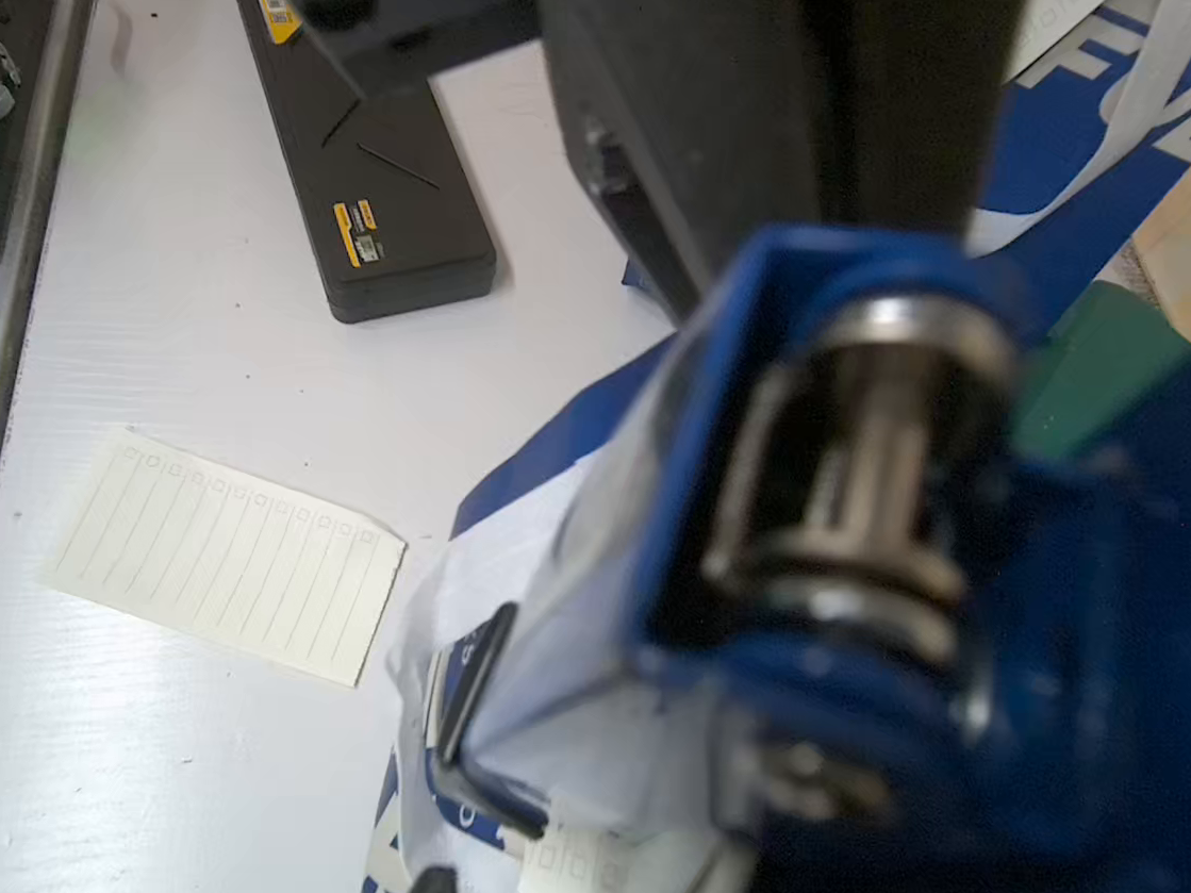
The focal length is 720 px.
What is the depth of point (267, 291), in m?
0.376
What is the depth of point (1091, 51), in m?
0.263
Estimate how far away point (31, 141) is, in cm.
38.2
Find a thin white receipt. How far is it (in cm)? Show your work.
Pixel: (238, 561)
Endpoints: (75, 503), (381, 614)
Apparent size = √((381 - 75)² + (614 - 503)²) = 326 px
Actual size ≈ 14.4 cm
Distance from the camera = focal length × actual size / apparent size = 720 × 14.4 / 326 = 31.8 cm
